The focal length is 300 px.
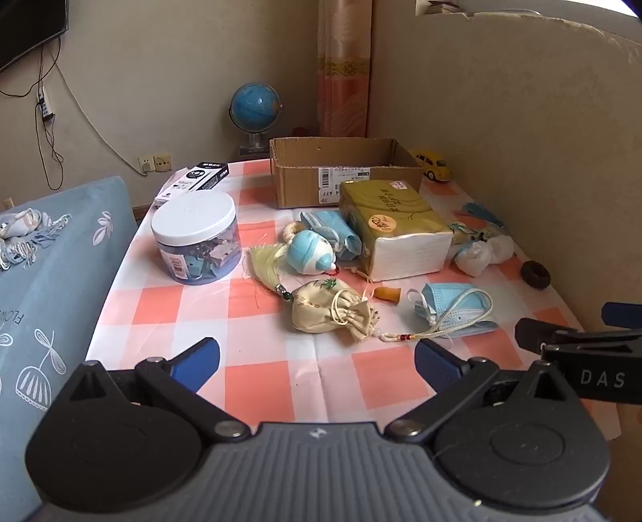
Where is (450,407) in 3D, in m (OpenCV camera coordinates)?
(0.034, 0.035, 0.066)

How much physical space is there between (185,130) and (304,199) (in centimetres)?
109.3

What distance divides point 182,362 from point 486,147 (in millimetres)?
536

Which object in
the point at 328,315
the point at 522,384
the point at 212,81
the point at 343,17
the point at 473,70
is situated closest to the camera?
the point at 522,384

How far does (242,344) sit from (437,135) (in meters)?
0.577

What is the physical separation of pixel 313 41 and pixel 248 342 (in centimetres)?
129.9

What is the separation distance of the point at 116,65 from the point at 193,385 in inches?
57.92

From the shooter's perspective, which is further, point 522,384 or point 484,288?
point 484,288

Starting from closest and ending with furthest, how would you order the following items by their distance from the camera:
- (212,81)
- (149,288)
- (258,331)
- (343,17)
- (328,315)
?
(328,315)
(258,331)
(149,288)
(343,17)
(212,81)

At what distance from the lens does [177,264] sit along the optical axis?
29.5cm

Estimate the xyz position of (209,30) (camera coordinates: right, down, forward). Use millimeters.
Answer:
(-453, -1002, 891)

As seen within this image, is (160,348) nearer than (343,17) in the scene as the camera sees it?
Yes

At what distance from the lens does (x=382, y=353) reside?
25.2 cm

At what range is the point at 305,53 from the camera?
3.448ft

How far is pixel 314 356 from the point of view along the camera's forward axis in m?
0.250

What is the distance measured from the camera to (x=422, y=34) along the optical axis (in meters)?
0.505

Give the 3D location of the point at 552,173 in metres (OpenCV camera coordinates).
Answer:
(0.322, -0.133, 0.302)

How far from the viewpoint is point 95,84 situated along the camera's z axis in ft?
2.862

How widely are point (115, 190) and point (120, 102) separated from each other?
2.093 ft

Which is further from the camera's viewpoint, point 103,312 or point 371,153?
point 371,153

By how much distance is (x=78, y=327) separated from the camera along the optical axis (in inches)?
21.57

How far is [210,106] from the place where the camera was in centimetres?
112.4

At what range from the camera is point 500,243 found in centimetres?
32.8
